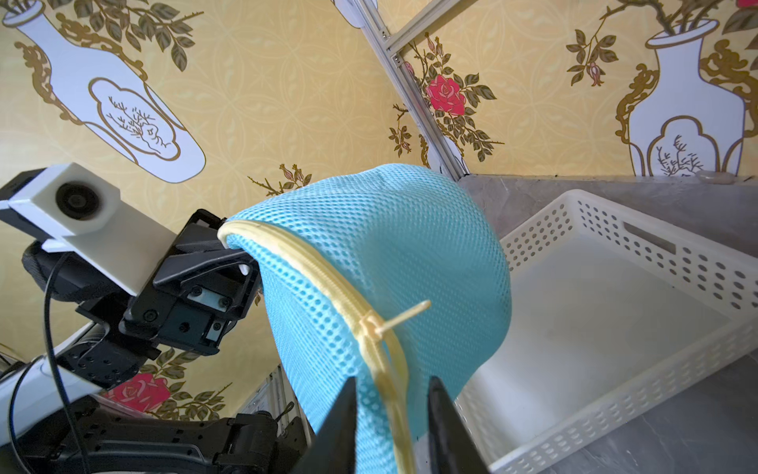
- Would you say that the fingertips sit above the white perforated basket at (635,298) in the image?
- no
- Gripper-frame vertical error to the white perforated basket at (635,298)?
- 136 millimeters down
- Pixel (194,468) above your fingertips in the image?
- no
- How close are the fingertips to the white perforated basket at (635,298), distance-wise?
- 416 millimeters
